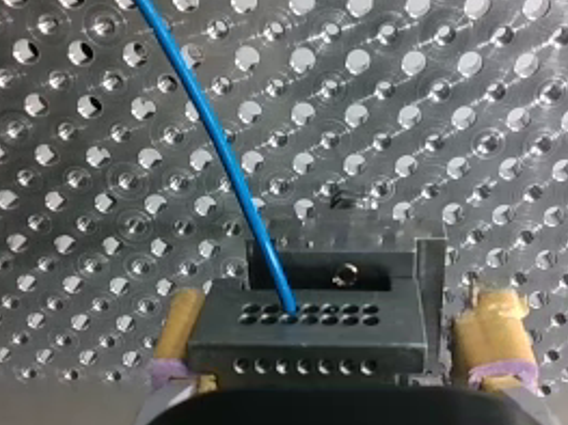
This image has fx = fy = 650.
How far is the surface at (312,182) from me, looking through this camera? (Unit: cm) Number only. 25.6
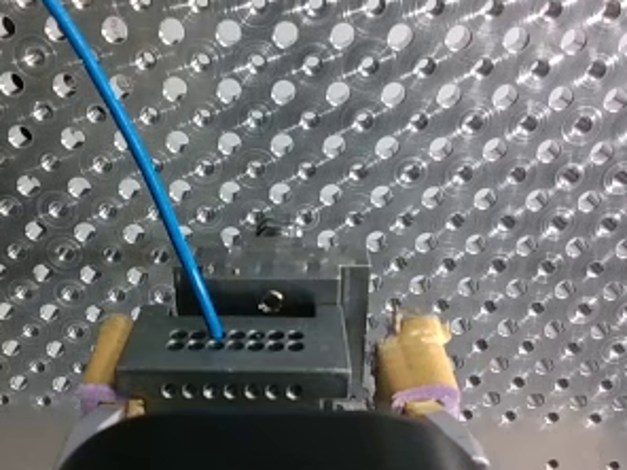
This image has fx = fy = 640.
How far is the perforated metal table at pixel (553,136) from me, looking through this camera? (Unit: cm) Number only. 24.7
